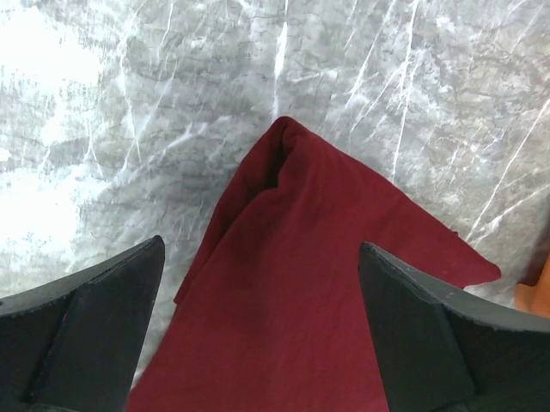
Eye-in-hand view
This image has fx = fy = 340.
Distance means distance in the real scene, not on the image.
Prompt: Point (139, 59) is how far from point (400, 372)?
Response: 7.4 inches

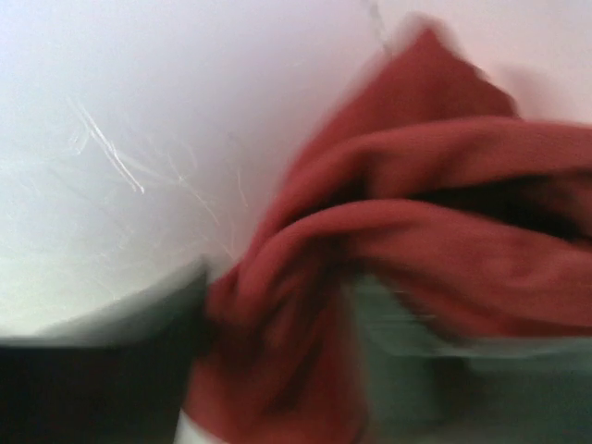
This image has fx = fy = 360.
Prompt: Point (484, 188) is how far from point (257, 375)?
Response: 3.8 inches

